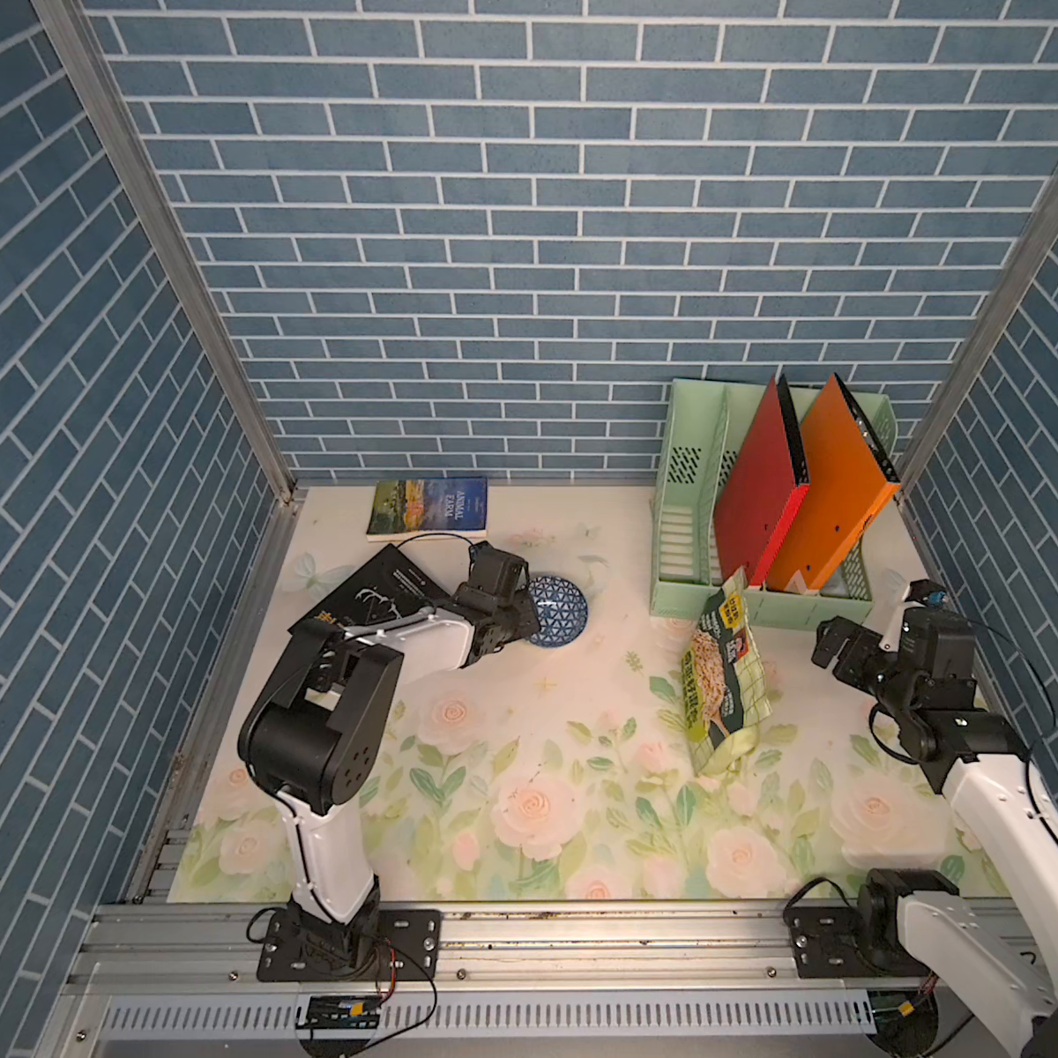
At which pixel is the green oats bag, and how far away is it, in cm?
(726, 704), 81.0 cm
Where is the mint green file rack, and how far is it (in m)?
(704, 425), 1.064 m
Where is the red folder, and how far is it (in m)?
(757, 506), 0.832 m
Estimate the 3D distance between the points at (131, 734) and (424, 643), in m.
0.495
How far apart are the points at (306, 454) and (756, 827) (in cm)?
98.0
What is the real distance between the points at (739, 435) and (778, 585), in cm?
25.1
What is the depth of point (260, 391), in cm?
110.9
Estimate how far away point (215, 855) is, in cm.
81.6
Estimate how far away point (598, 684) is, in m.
0.969
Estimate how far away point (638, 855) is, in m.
0.819
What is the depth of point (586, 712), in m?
0.935
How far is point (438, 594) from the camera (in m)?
1.053
